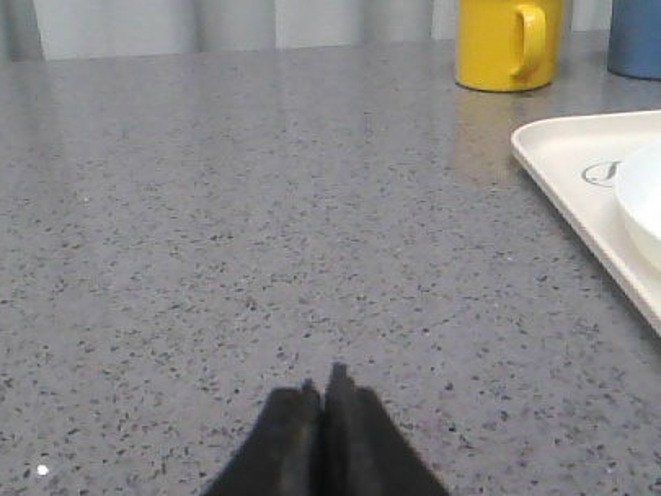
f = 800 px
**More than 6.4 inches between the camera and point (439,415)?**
yes

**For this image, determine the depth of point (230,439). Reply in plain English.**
The depth is 9.1 inches.

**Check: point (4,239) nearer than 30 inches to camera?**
yes

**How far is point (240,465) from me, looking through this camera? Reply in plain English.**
Roughly 3.7 inches.

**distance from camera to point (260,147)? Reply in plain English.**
I'd estimate 18.4 inches.

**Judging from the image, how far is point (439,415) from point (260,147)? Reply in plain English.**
~10.4 inches

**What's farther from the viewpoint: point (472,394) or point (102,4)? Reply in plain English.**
It would be point (102,4).

